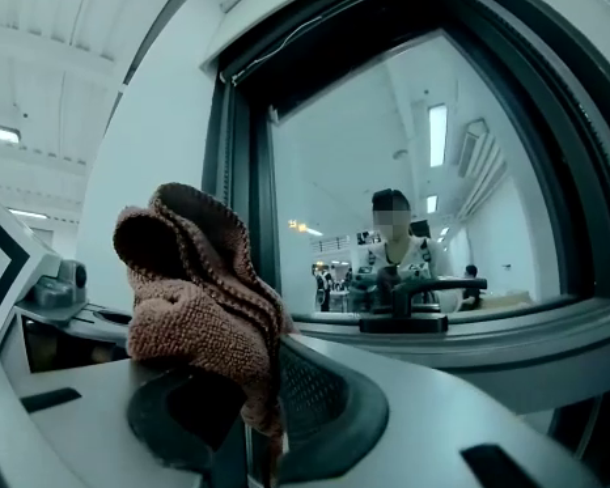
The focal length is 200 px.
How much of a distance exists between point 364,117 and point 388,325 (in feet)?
8.042

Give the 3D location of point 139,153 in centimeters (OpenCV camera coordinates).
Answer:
(-32.6, -18.6, 28.9)

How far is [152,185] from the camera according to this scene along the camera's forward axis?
313 mm

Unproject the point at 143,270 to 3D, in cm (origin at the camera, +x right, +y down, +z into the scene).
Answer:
(-6.4, 1.1, 6.2)

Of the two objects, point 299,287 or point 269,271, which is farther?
point 299,287

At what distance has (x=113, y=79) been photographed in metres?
0.792

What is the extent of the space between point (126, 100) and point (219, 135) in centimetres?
25.7

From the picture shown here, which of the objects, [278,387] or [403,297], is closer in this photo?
[278,387]

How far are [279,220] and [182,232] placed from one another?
54.7 centimetres

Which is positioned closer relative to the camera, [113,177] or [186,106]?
[113,177]

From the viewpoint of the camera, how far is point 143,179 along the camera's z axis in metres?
0.296

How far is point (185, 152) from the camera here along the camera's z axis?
0.390 meters

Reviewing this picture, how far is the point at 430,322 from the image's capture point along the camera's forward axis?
243mm

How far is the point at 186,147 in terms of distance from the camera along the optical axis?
396 mm

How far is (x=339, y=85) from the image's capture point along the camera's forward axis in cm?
60.9

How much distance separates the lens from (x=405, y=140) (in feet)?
7.841

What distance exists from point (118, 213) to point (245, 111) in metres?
0.502

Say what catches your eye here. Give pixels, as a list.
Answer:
- glass (422, 195)
- cloth (199, 288)
